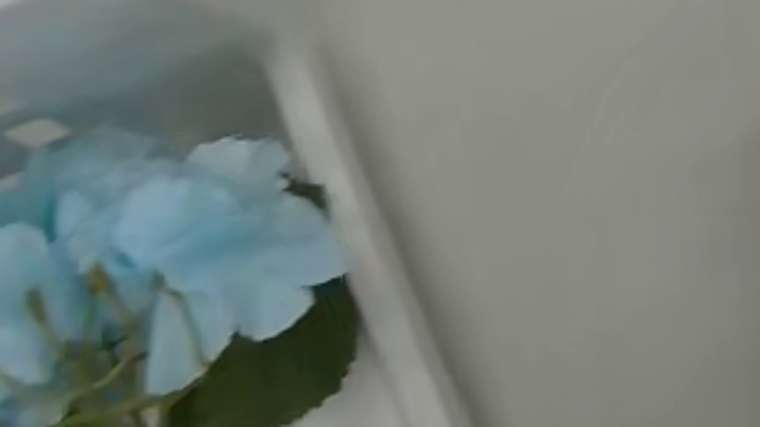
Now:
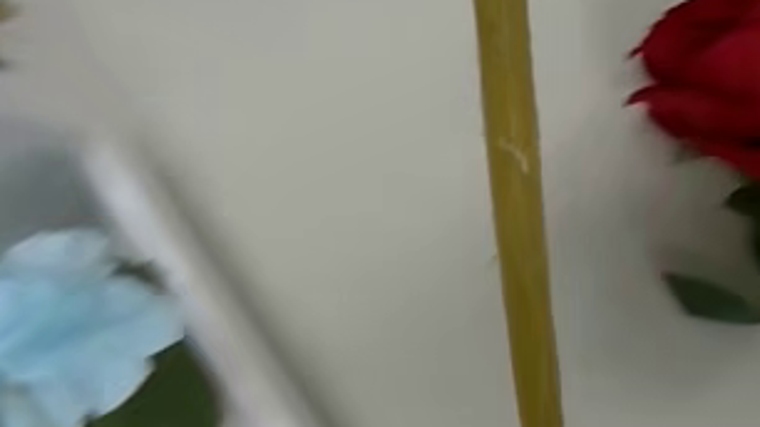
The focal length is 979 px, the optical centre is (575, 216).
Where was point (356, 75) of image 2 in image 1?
[553, 28]
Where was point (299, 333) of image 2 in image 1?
[445, 284]
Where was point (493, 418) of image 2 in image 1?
[624, 411]
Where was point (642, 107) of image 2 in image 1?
out of view
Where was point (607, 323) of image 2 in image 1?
out of view
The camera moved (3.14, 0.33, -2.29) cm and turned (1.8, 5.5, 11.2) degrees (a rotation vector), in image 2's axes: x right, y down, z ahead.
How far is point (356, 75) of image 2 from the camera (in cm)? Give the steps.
Match in image 1: (553, 28)
Lens distortion: small
Corrected for the turn = (553, 28) rotated by (-1.8, -5.5, -11.2) degrees = (426, 75)
Parallax in x = 426 - 356 = 70 px
Pixels from centre = 426 - 575 = -149 px
Depth = (focal length * move right - pixels from centre * move ahead) / parallax = (979 * 3.14 - (-149) * (-2.29)) / 70 = (3074.06 - 341.21) / 70 = 2732.85 / 70 = 39.0 cm
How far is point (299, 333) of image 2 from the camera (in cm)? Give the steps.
Match in image 1: (445, 284)
Lens distortion: small
Corrected for the turn = (445, 284) rotated by (-1.8, -5.5, -11.2) degrees = (367, 350)
Parallax in x = 367 - 299 = 68 px
Pixels from centre = 367 - 575 = -208 px
Depth = (focal length * move right - pixels from centre * move ahead) / parallax = (979 * 3.14 - (-208) * (-2.29)) / 68 = (3074.06 - 476.32) / 68 = 2597.74 / 68 = 38.2 cm
